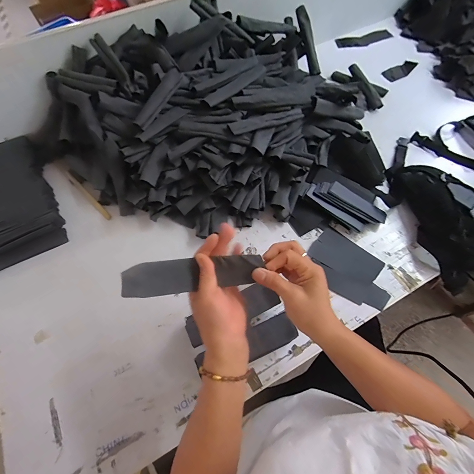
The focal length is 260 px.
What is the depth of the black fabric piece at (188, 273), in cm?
33.9
